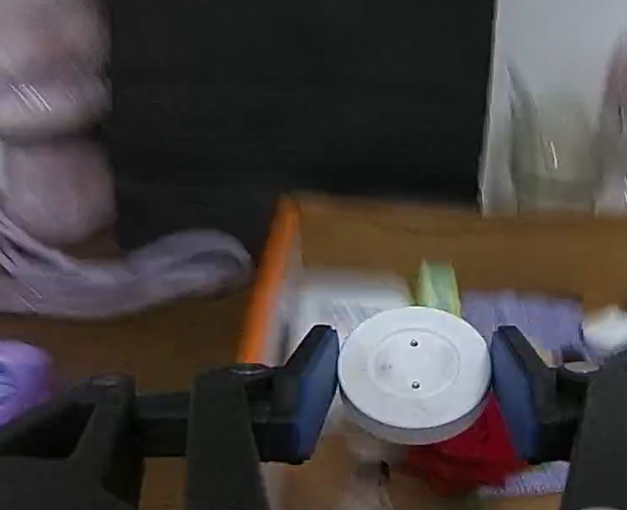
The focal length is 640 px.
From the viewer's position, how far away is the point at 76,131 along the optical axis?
0.446m

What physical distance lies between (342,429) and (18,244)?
0.284 meters

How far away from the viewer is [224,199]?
1.397ft

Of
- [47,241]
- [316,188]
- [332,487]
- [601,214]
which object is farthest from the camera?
[47,241]

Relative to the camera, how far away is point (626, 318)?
351mm

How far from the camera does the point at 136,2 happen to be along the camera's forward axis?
37.3cm

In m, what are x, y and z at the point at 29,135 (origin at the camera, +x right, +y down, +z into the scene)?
(-0.213, -0.082, 0.434)

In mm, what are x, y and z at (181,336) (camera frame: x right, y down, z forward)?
(-81, 50, 384)

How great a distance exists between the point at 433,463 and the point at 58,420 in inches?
8.27

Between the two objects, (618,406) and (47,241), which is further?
(47,241)

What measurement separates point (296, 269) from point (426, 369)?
22.6cm

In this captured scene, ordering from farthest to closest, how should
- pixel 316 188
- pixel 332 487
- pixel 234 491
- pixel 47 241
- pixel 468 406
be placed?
pixel 47 241 → pixel 316 188 → pixel 332 487 → pixel 468 406 → pixel 234 491

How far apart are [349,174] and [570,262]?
0.152 meters

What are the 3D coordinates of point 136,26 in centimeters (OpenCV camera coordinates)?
(-11.8, -14.2, 38.0)

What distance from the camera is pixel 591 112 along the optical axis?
1.506ft

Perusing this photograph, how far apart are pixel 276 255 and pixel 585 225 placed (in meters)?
0.190

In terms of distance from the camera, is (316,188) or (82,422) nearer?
(82,422)

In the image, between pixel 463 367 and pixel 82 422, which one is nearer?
pixel 82 422

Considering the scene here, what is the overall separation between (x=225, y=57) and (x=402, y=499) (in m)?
0.275

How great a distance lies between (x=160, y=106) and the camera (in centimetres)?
40.4

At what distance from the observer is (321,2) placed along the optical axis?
36.0cm

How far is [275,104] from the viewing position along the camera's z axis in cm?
39.3

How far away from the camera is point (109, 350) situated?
0.370 meters
